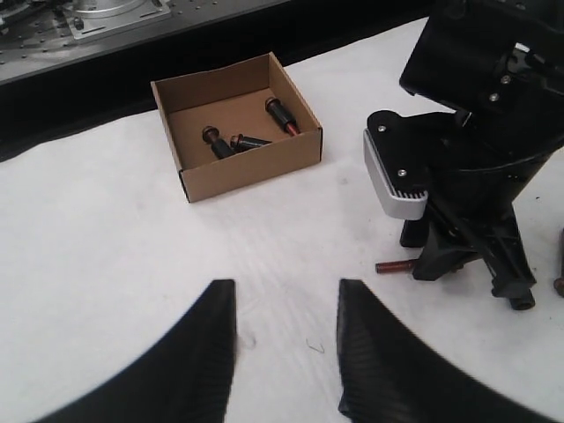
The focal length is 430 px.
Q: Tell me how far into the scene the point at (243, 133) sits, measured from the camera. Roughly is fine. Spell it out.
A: Fifty-one centimetres.
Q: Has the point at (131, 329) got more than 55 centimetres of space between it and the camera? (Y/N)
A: N.
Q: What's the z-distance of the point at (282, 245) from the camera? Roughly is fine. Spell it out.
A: Forty-one centimetres.
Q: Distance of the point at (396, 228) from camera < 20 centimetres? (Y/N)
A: N.
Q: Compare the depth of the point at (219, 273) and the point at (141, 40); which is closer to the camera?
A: The point at (219, 273).
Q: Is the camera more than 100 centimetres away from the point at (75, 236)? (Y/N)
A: N.
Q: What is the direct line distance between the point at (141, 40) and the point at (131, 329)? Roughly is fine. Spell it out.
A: Thirty-six centimetres.
